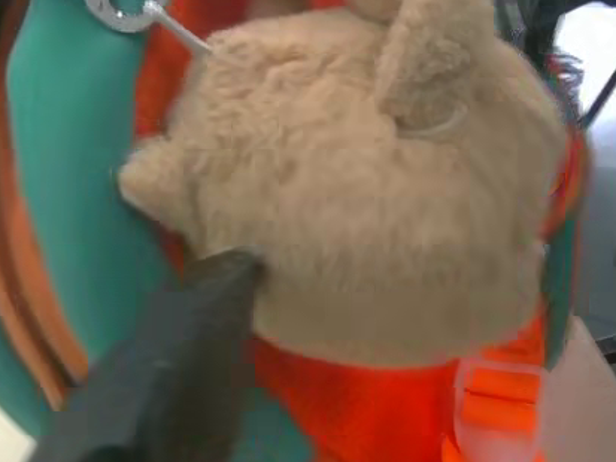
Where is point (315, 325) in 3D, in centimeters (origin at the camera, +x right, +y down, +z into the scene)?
(0.2, 1.7, 10.4)

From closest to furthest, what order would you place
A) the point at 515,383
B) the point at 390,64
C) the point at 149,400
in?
1. the point at 149,400
2. the point at 390,64
3. the point at 515,383

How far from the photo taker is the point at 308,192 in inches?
3.82

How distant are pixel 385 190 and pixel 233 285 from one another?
0.093 ft

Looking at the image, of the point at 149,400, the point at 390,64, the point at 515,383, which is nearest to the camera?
the point at 149,400

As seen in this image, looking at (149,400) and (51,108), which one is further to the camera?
(51,108)

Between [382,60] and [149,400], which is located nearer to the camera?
[149,400]

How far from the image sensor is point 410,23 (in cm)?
8.8

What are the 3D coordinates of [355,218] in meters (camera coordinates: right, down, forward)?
(0.008, -0.002, 0.095)

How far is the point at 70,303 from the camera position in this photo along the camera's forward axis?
0.371ft

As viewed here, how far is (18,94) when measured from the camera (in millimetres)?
106

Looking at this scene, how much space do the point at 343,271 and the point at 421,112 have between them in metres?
0.029

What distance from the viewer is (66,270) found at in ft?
0.364

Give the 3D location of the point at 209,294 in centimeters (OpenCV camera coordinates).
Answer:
(-1.3, 0.9, 8.4)

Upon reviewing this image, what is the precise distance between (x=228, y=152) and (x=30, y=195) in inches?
1.47

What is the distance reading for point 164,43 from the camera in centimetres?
11.3

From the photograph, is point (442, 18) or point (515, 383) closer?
point (442, 18)

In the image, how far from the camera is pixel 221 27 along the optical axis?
0.121 m

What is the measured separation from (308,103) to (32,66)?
49mm

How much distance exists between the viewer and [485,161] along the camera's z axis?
0.097 m

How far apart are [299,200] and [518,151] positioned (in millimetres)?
39

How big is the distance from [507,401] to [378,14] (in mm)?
165

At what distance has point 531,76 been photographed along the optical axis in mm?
101
